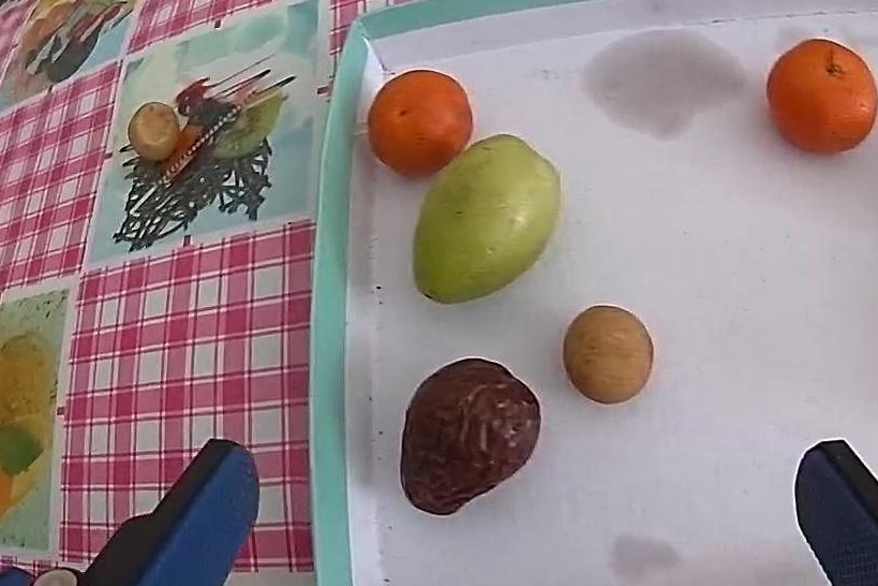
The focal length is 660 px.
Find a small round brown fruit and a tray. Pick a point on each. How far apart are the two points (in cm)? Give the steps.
Small round brown fruit: pixel (606, 348), depth ~ 17.2 cm
Tray: pixel (807, 294), depth ~ 19.1 cm
Offset in the image plane ~ 6.8 cm
Depth offset = 19.1 - 17.2 = 1.9 cm
Distance = sqrt(offset in the image plane**2 + depth offset**2) = sqrt(6.8**2 + 1.9**2) = 7.1 cm
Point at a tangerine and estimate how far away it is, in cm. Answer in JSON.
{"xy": [820, 91], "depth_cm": 18.9}
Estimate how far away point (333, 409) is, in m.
0.178
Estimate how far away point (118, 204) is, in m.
0.255
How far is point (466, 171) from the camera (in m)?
0.185
